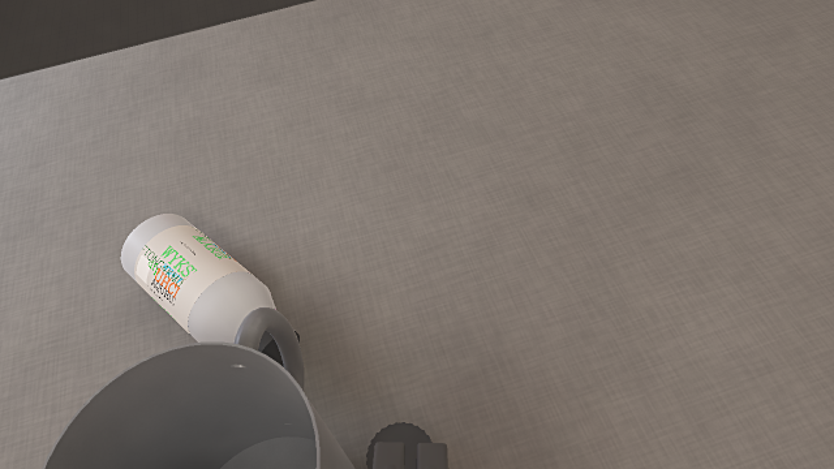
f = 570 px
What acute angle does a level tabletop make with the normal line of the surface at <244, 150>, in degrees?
90

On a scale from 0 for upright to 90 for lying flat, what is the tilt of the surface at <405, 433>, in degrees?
90

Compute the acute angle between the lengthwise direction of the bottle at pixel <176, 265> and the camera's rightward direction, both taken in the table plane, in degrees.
41

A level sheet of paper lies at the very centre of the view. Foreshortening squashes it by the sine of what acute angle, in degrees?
54

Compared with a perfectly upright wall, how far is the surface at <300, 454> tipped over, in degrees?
90

